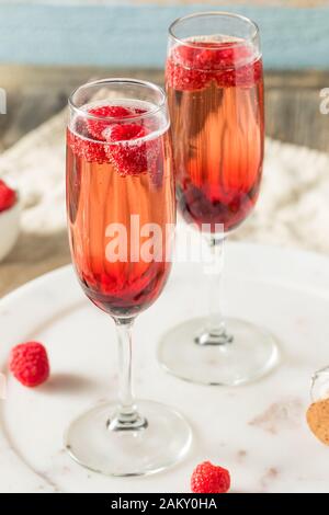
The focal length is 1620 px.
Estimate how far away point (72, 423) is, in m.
0.830
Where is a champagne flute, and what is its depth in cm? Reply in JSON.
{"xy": [122, 256], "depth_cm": 75.9}
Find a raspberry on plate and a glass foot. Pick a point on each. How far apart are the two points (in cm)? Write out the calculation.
Raspberry on plate: at (30, 364), depth ≈ 85.0 cm
Glass foot: at (128, 443), depth ≈ 82.3 cm
Difference in the image plane ≈ 6.5 cm
Depth difference = 85.0 - 82.3 = 2.7 cm
Distance = √(difference in the image plane² + depth difference²) = √(6.5² + 2.7²) = 7.0 cm
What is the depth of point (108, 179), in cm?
74.5
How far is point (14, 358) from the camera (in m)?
0.864
